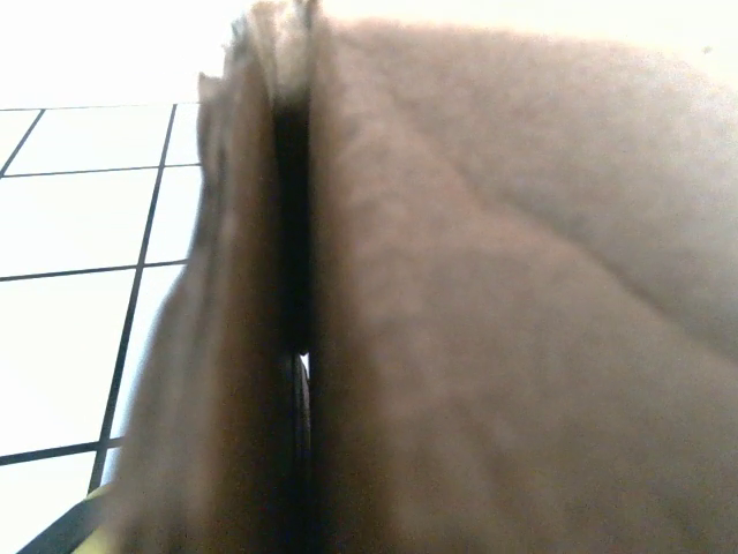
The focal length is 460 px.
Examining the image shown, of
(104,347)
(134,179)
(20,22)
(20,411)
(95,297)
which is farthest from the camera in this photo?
(20,22)

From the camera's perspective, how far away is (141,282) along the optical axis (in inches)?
9.17

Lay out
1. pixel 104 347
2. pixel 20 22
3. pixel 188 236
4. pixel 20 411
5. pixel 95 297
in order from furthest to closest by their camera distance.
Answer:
1. pixel 20 22
2. pixel 188 236
3. pixel 95 297
4. pixel 104 347
5. pixel 20 411

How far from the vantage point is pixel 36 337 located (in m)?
0.205

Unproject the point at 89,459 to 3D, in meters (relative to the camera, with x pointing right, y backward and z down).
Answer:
(-0.103, -0.167, 0.067)

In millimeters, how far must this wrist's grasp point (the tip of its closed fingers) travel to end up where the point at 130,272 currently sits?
194

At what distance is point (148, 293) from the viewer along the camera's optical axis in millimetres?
227

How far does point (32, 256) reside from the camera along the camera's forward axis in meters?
0.242

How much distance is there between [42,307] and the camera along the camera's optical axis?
21.7 centimetres

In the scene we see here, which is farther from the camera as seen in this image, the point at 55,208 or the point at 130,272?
the point at 55,208

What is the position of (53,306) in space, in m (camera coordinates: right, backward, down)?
(-0.151, -0.218, 0.013)

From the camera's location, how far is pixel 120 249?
0.817 feet

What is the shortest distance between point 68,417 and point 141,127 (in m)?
0.246

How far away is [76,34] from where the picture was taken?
36.3 cm

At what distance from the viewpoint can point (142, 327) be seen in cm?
21.2

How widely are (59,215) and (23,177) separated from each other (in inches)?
2.23

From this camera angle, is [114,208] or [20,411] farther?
[114,208]

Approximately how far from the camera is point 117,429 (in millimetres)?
177

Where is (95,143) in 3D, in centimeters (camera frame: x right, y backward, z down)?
(-19.7, -32.7, -9.8)

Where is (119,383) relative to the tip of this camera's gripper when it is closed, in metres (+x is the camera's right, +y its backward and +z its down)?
(-0.106, -0.097, 0.010)

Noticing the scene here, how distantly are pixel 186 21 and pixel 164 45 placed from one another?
0.092 ft

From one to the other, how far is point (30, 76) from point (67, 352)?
306 mm

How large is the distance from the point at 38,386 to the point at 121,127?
0.756 feet

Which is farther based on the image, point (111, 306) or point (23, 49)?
point (23, 49)
